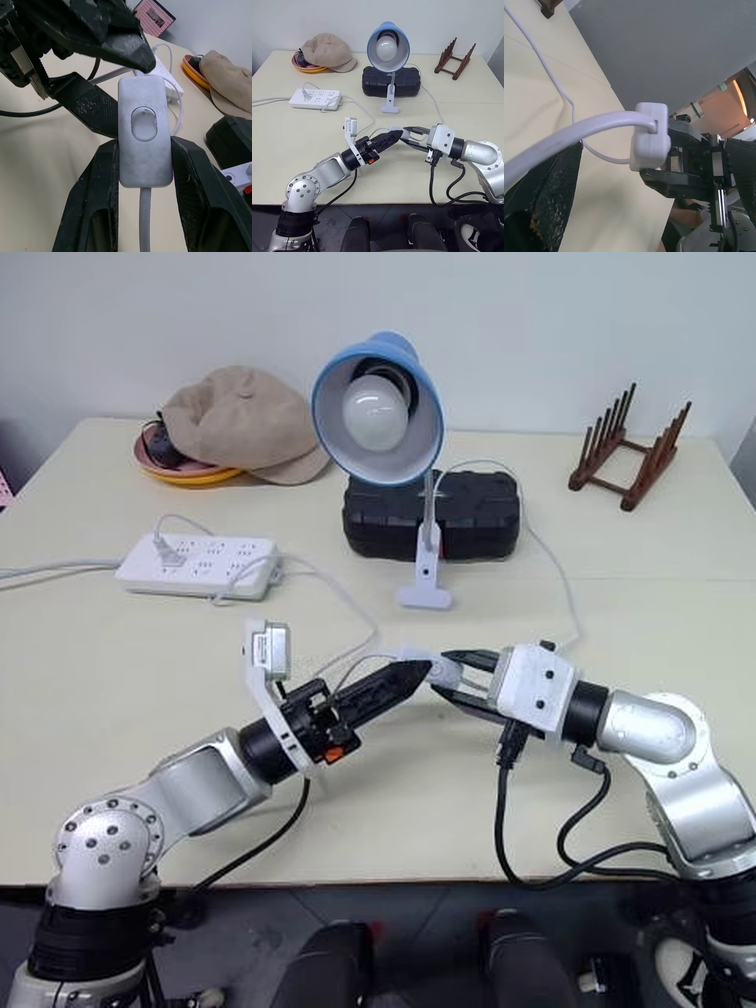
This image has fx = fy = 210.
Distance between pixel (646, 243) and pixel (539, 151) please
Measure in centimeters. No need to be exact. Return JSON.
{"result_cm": 31}
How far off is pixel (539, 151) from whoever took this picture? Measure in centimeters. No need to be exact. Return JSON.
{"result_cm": 6}
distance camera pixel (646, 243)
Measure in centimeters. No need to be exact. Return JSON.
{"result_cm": 32}
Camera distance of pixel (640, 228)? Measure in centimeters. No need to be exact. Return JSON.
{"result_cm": 32}
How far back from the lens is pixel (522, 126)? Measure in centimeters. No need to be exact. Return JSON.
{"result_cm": 22}
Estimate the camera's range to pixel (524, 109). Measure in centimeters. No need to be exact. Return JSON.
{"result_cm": 24}
